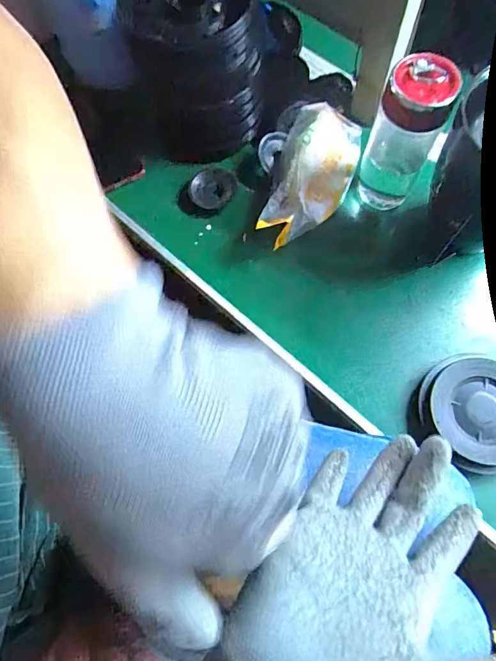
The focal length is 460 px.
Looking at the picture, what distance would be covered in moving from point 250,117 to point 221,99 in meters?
0.047

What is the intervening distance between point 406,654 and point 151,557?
0.137 meters

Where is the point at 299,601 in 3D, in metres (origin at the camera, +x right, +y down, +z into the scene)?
(0.024, 0.129, 0.219)

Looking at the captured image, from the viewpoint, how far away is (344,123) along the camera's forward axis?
608 millimetres

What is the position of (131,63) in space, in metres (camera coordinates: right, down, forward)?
(-0.152, -0.349, 0.601)

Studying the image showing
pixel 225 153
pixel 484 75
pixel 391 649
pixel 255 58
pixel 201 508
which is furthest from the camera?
pixel 225 153

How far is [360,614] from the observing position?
220 millimetres

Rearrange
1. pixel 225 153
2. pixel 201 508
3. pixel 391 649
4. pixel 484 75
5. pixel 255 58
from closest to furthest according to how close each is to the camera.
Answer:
pixel 201 508 < pixel 391 649 < pixel 484 75 < pixel 255 58 < pixel 225 153

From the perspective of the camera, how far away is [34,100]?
18.2 centimetres

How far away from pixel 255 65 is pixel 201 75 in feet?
0.217

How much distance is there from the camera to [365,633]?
0.213 meters

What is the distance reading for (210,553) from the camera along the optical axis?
15.4 cm

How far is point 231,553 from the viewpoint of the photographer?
6.15 inches

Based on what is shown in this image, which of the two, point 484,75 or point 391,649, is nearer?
point 391,649

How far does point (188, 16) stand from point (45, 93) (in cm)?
39.4

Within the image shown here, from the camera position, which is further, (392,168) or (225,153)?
(225,153)

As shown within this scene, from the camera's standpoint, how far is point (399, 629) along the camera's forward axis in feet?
0.712

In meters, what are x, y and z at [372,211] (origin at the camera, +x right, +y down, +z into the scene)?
(0.160, -0.153, 0.591)

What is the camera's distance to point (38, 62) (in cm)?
20.4

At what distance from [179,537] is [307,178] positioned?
18.83 inches

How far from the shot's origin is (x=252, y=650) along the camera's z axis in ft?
0.684

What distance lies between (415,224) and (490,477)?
30.3 cm

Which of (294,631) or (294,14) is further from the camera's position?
(294,14)
